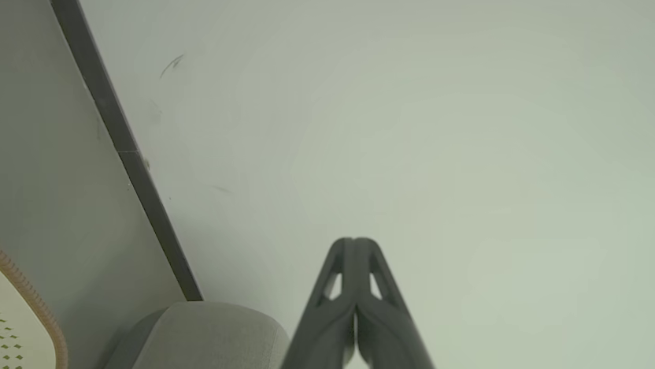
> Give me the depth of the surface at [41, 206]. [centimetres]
That's 64.3 cm.
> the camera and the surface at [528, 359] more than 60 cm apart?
Yes
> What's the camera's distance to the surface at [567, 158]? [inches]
Approximately 28.2 in.
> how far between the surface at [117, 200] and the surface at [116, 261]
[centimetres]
It's about 12.7 cm.
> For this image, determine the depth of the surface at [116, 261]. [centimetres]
Looks like 80.8 cm.
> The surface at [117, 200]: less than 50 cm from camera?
No
